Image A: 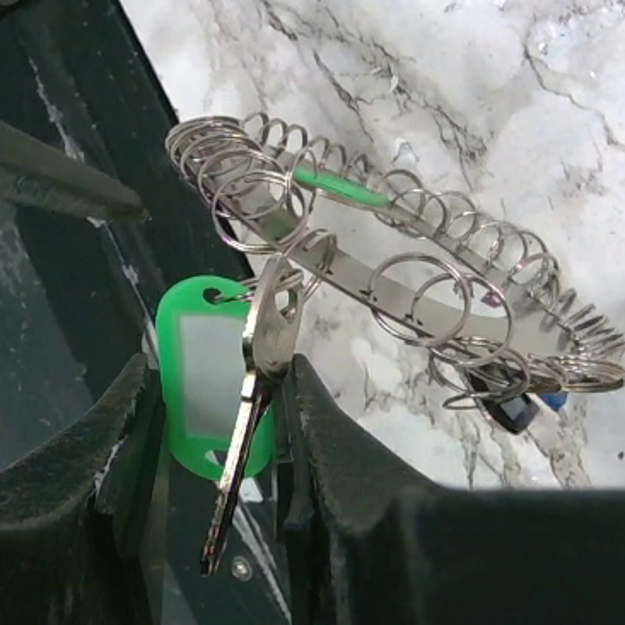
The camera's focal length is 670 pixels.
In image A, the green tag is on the left.
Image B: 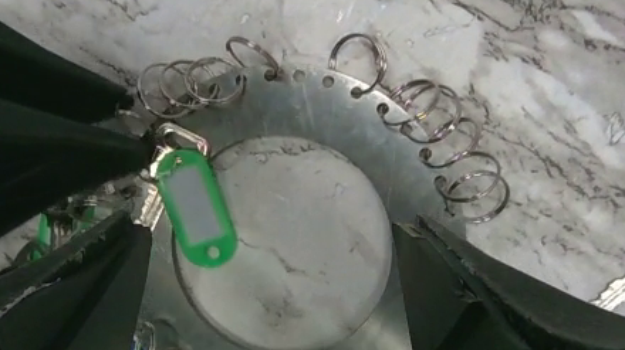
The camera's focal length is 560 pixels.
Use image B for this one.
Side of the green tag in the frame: left.
